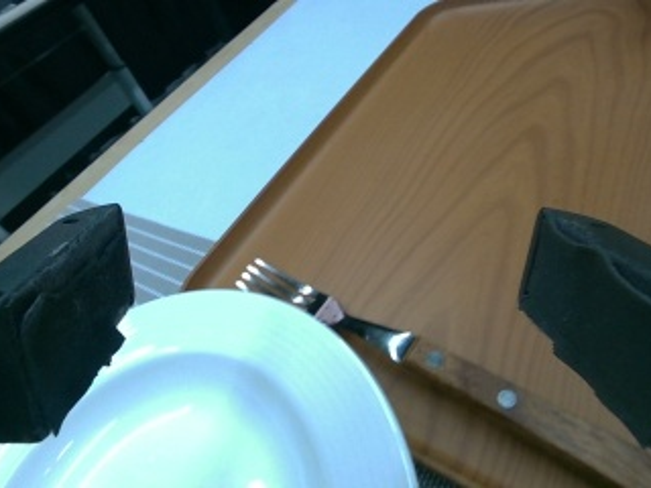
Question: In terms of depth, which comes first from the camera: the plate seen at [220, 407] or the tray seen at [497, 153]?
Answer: the plate

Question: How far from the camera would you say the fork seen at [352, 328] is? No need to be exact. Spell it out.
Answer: one hundred ninety-seven millimetres

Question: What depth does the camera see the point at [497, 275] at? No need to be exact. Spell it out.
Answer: two hundred four millimetres

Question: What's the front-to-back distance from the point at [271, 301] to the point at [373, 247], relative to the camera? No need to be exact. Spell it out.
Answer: forty-six millimetres

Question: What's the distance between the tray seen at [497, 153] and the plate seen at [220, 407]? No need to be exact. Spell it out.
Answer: two hundred two millimetres

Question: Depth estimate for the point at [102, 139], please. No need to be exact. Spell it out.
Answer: one thousand seven hundred ninety-nine millimetres

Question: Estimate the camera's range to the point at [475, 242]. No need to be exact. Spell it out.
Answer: two hundred twenty millimetres

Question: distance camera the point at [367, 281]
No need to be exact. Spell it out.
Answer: two hundred twenty-five millimetres

